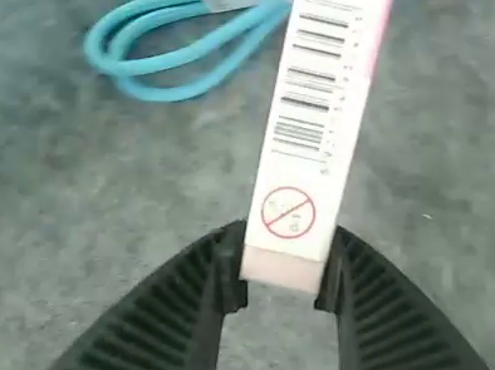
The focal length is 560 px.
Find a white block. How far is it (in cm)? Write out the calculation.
Location: (312, 116)
Edges: (269, 115), (357, 134)
Size in pixels = √((357 - 269)² + (134 - 115)²) = 90 px
True size ≈ 1.7 cm
Depth = focal length × true size / size in pixels = 560 × 1.7 / 90 = 10.6 cm
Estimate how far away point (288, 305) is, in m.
0.24
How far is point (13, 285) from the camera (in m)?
0.23
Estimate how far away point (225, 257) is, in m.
0.11
